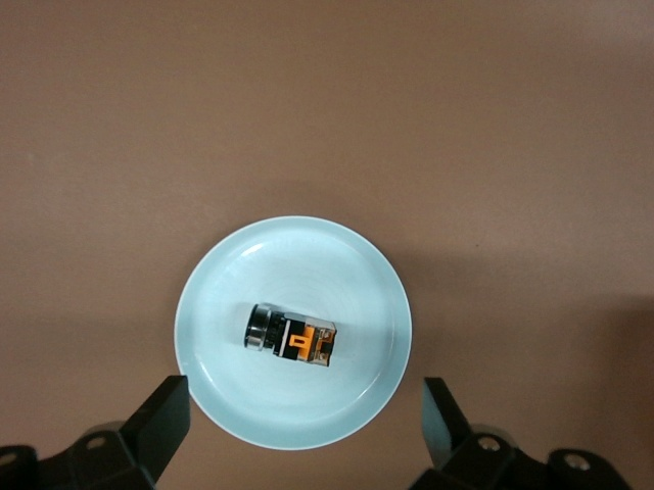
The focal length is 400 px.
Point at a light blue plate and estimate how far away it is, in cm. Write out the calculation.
Location: (308, 265)
Opposite edges: (241, 229), (345, 436)
Span in pixels = sqrt((345 - 241)^2 + (436 - 229)^2) = 232 px
Actual span: about 18.6 cm
Depth = focal length * actual span / span in pixels = 400 * 18.6 / 232 = 32.1 cm
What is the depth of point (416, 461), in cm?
34.3
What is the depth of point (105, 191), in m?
0.314
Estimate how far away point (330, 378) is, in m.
0.330
